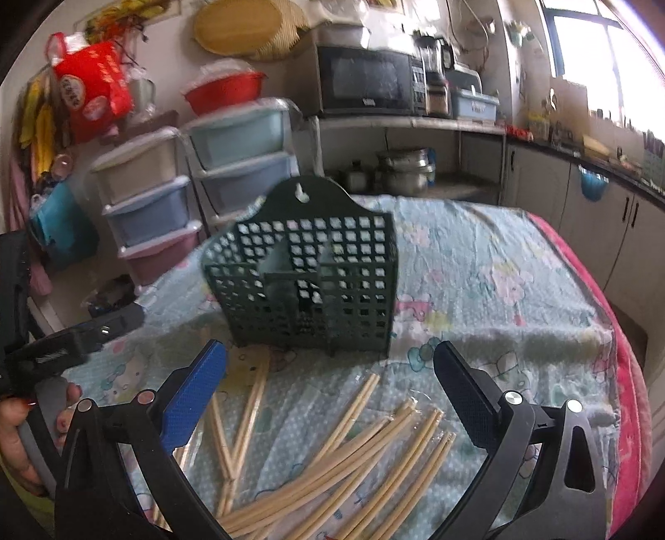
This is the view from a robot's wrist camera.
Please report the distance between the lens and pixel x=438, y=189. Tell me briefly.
The image puts pixel x=438, y=189 at a depth of 113.2 centimeters.
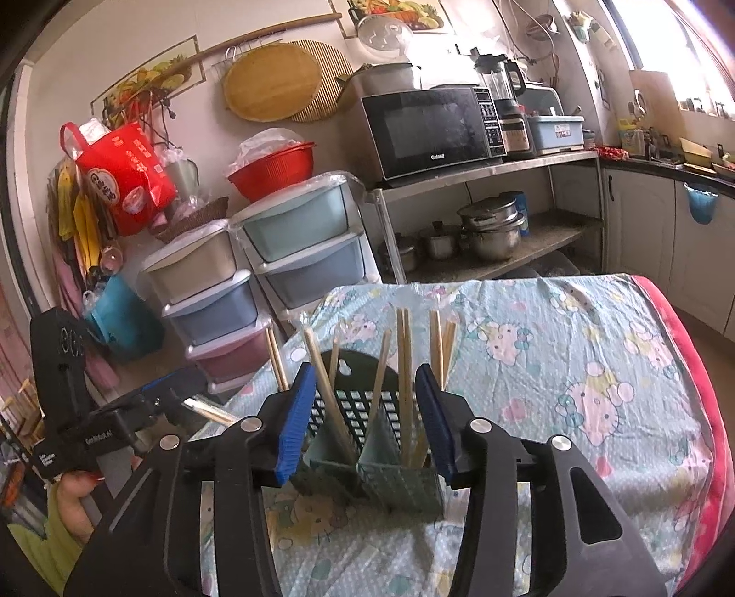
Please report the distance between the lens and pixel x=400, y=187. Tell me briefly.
The image puts pixel x=400, y=187 at a depth of 72.4 centimeters.
